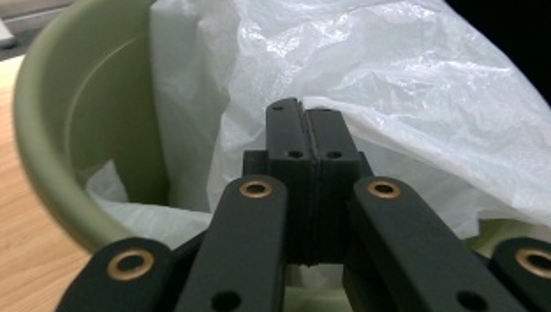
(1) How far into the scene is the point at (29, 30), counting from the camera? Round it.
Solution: 151 centimeters
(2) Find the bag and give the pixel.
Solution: (396, 64)
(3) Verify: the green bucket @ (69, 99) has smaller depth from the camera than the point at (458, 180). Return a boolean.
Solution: False
